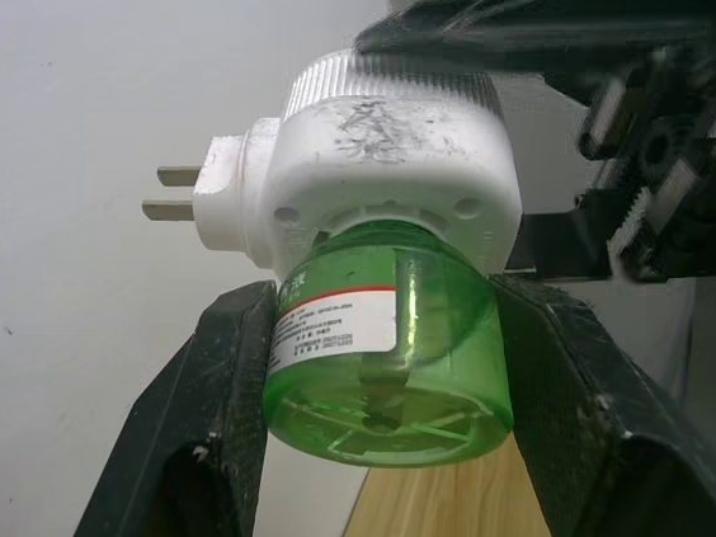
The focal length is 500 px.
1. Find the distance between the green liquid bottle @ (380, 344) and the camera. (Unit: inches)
2.7
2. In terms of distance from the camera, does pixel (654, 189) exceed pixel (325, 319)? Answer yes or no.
Yes.
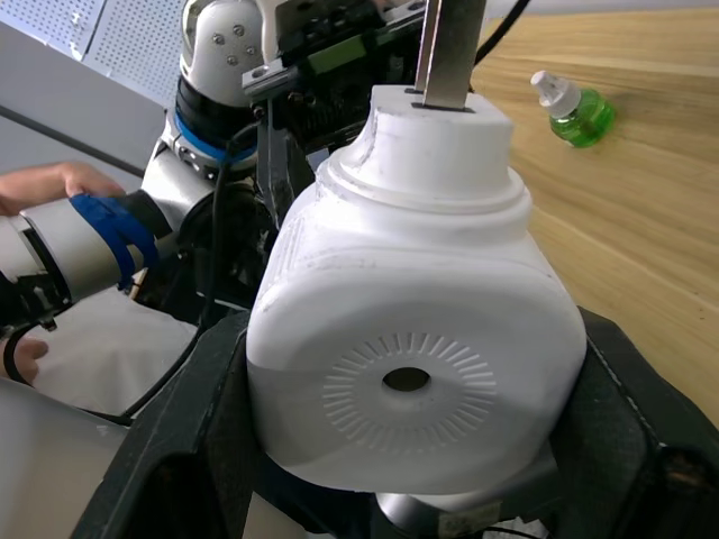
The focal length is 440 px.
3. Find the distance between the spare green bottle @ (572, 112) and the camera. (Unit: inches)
14.2
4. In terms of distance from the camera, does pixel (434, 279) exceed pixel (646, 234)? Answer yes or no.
No.
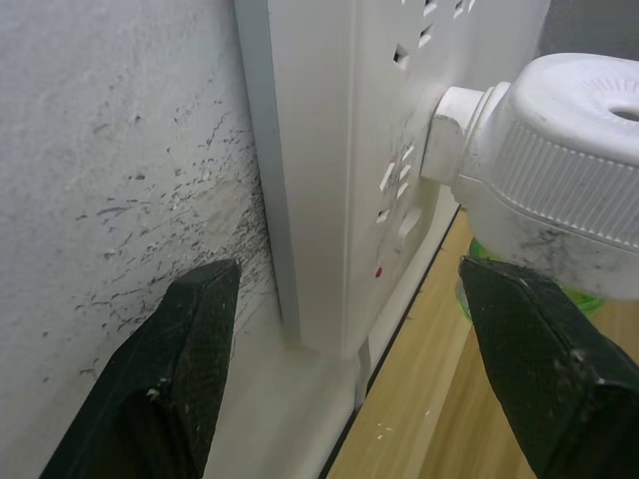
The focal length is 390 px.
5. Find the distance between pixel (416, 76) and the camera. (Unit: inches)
4.0
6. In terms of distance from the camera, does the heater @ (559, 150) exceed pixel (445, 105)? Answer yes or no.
No.
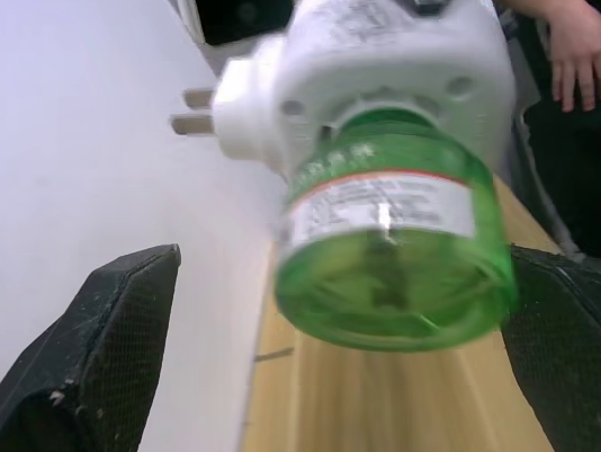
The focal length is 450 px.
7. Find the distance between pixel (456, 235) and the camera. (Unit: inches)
2.8
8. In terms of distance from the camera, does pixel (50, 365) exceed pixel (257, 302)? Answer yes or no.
No.
